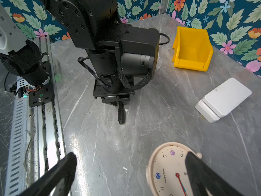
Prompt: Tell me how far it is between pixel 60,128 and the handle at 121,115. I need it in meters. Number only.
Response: 0.184

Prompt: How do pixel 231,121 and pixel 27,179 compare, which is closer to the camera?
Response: pixel 27,179

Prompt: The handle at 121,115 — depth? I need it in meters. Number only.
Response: 0.329

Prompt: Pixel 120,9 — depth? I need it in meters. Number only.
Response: 0.608

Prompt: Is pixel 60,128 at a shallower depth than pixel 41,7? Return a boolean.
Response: true

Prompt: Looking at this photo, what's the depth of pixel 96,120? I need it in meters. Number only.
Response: 0.335

